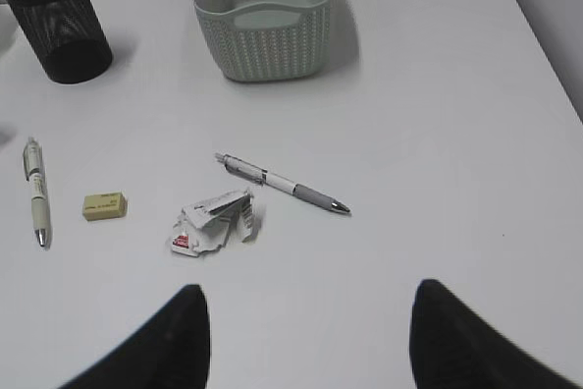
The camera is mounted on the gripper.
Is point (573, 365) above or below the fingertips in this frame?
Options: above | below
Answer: below
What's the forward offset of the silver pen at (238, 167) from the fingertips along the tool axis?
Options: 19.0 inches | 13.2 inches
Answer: 13.2 inches
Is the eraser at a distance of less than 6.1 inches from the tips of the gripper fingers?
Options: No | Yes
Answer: No
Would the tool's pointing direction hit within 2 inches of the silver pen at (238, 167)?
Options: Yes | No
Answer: No
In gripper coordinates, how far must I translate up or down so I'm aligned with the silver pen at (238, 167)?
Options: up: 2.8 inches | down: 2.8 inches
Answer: down: 2.8 inches
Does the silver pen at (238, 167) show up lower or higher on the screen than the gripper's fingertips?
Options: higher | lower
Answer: higher
